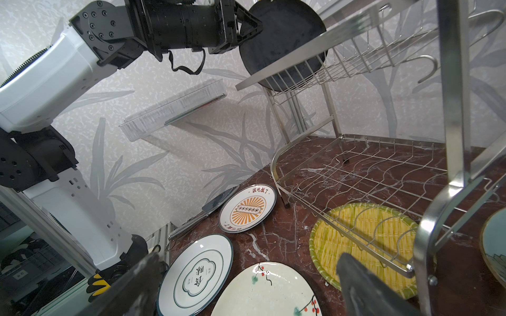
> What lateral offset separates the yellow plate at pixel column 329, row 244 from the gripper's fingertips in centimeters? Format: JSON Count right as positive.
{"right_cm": 16.3}
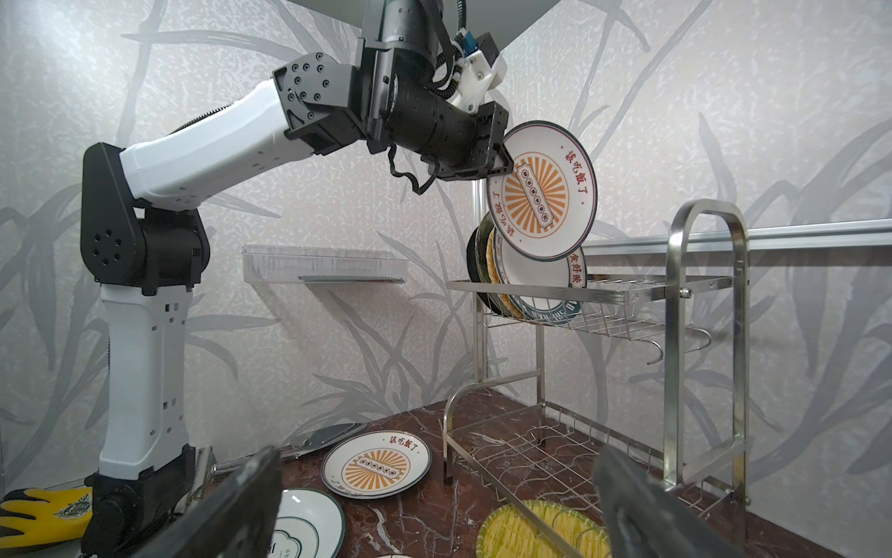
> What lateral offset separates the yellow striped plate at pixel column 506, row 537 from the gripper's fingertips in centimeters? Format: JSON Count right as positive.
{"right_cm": 10.0}
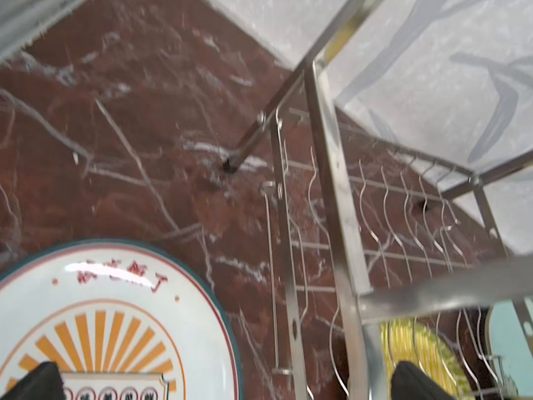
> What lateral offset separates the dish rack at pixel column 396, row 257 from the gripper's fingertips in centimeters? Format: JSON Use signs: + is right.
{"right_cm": 21.9}
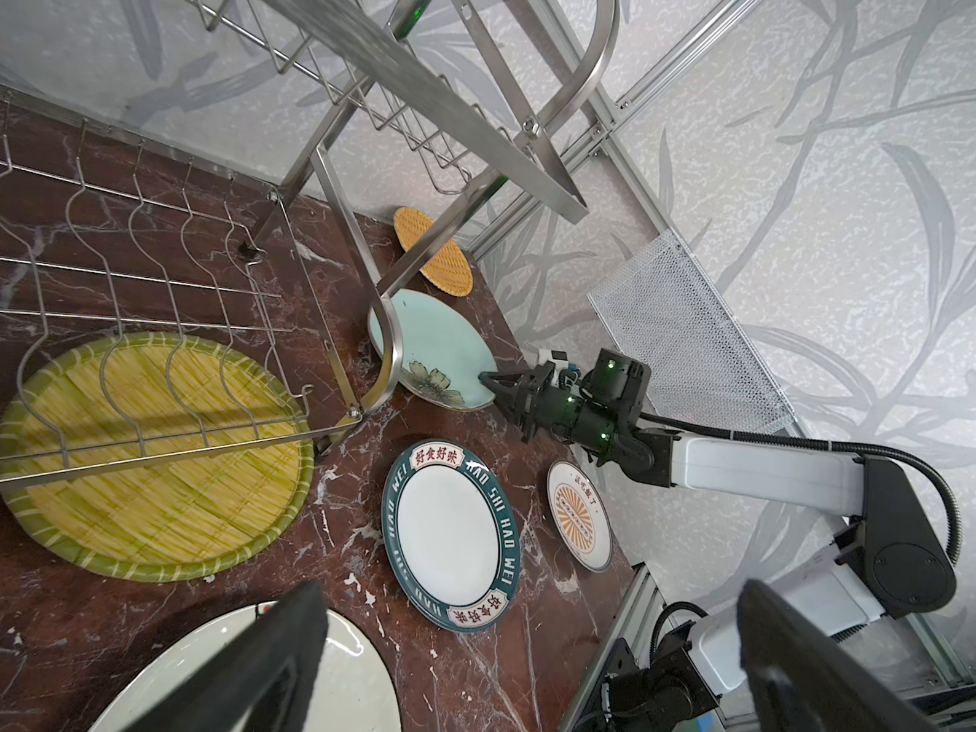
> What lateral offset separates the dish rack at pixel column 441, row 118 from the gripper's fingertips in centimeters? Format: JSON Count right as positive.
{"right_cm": -2.9}
